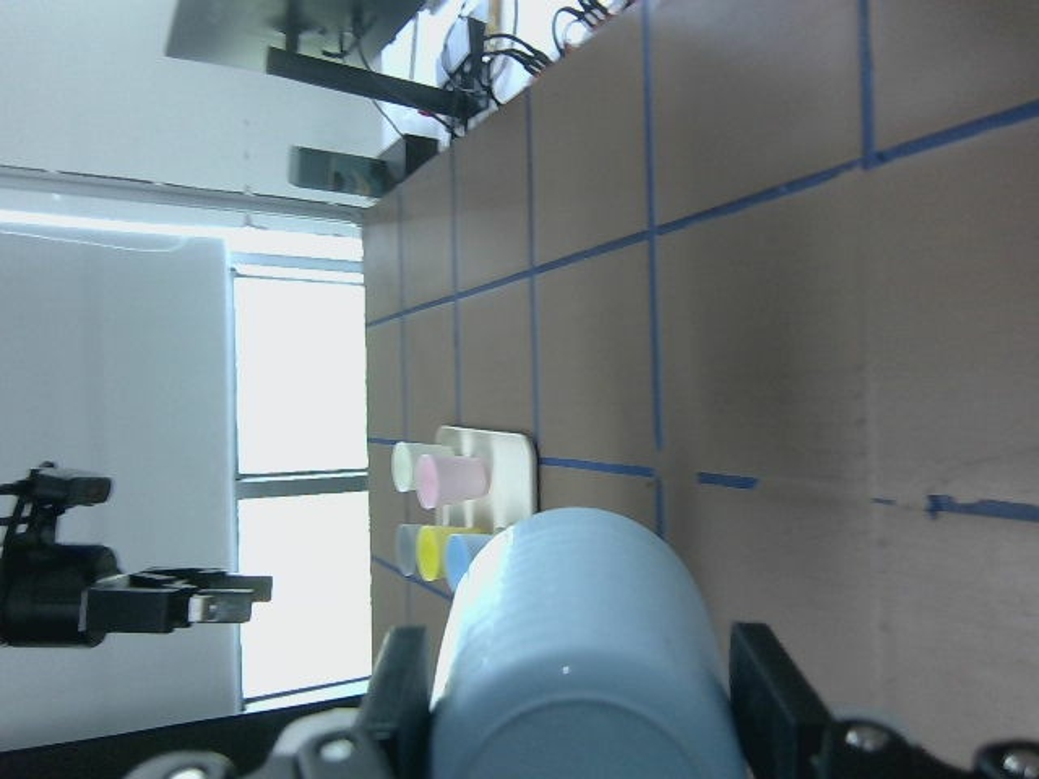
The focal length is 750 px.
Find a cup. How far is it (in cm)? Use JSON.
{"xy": [445, 479], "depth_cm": 102.1}
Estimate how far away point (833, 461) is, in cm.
56.0
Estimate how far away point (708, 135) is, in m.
0.671
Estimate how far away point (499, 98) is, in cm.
111.7
